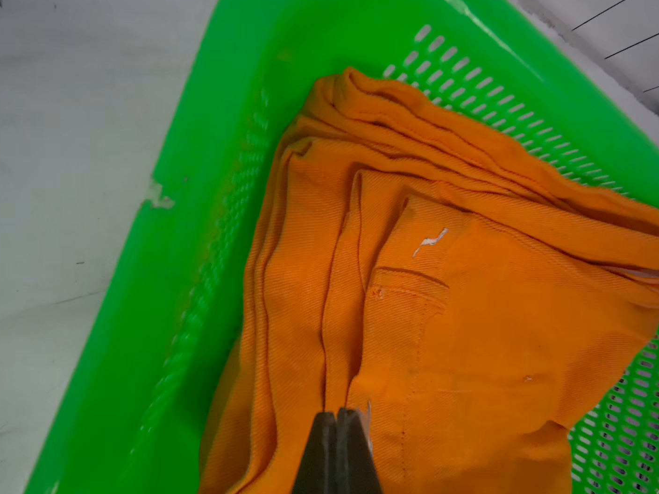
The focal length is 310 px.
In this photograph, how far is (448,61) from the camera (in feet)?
0.435

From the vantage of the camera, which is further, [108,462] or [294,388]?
[294,388]

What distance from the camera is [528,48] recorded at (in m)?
0.123

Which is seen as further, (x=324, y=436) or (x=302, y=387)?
(x=302, y=387)

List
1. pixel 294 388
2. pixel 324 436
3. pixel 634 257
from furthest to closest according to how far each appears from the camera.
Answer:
pixel 634 257, pixel 294 388, pixel 324 436

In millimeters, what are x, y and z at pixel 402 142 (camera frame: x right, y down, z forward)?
(37, -50, 160)

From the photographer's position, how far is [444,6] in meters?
0.111

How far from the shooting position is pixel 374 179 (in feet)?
0.507

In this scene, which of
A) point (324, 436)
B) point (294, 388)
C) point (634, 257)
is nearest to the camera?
point (324, 436)

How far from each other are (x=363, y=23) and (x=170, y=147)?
0.088m

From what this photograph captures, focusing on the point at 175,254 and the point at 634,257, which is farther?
the point at 634,257

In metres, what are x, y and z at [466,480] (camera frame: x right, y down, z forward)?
(0.081, 0.130, 0.191)

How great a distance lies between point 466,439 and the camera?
19.3 centimetres

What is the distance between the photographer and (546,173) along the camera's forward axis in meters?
0.181

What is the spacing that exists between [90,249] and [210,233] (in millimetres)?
96

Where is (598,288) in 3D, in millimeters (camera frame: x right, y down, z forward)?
(166, 24, 200)

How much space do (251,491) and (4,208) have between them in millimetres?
159

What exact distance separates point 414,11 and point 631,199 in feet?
0.584

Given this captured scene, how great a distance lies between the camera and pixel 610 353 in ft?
0.690

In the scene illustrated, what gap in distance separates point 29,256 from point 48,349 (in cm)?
4.3

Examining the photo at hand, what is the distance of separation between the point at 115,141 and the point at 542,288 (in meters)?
0.258

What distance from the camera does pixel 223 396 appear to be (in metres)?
0.142

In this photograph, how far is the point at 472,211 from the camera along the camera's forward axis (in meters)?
0.182
